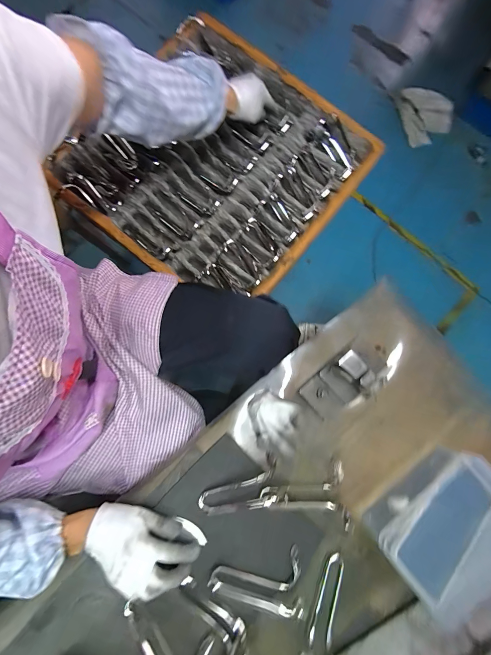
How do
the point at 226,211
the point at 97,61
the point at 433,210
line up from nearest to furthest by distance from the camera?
the point at 97,61, the point at 226,211, the point at 433,210

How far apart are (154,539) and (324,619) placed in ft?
0.857

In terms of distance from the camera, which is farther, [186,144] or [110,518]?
[186,144]

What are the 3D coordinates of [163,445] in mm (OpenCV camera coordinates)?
(-140, 201, 482)

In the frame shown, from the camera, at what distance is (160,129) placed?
448 mm

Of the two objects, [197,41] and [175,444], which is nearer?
[175,444]

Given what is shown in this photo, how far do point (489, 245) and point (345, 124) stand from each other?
4.337 ft

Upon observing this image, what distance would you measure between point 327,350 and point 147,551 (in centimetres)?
37.7

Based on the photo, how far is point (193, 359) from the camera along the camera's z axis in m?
0.416

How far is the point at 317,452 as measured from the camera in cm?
43.7

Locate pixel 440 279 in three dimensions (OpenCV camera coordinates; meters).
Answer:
(0.966, -0.240, 1.408)

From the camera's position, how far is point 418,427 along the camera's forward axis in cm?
45.9

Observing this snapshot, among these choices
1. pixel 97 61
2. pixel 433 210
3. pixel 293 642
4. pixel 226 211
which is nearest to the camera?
pixel 97 61

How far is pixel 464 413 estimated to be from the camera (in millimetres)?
455

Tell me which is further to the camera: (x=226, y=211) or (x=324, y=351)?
(x=226, y=211)

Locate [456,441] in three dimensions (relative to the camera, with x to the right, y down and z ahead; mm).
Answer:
(336, 181, 452)

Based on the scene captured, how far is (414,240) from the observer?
4.584 ft

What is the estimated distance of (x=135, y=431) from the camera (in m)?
0.470

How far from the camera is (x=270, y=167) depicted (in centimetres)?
64.2

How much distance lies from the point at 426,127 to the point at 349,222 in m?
0.644

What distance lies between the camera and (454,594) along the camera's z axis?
0.363 meters

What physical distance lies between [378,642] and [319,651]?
7.9cm

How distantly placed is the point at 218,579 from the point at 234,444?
0.550ft
